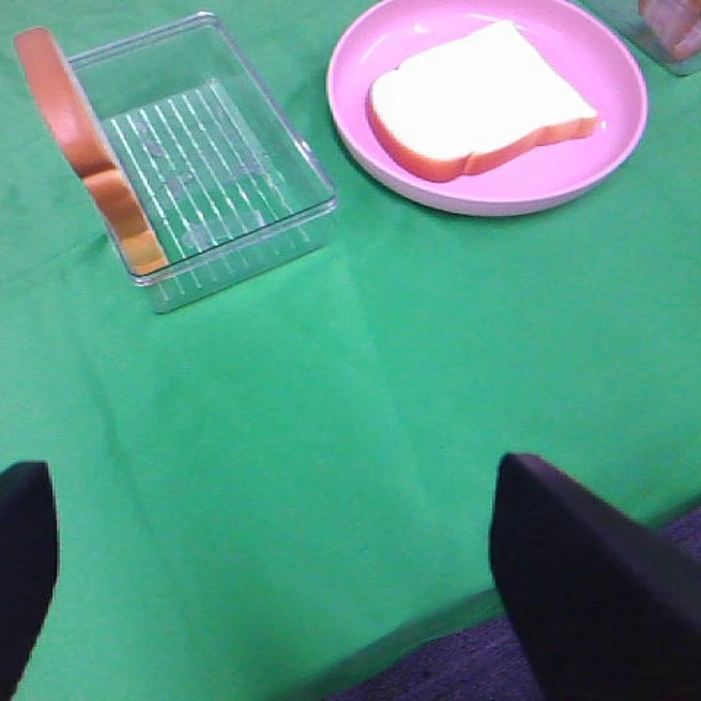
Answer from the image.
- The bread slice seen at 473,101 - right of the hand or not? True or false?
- true
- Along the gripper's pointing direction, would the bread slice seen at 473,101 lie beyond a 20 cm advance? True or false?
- true
